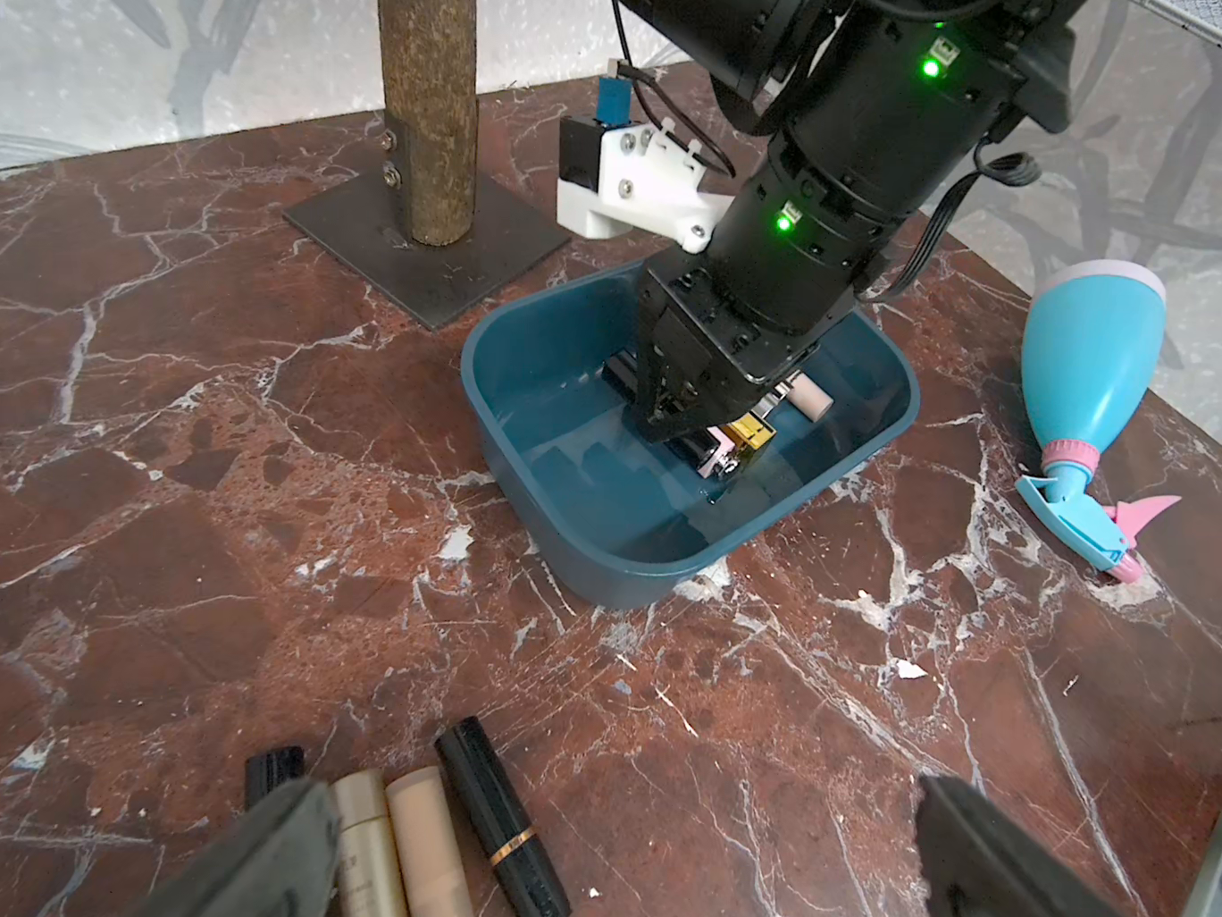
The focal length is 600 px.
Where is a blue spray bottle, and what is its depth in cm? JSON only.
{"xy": [1098, 311], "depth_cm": 42.4}
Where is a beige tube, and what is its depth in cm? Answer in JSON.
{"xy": [442, 914], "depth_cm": 21.2}
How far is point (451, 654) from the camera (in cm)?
27.8
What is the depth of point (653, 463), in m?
0.360
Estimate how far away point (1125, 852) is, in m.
0.293
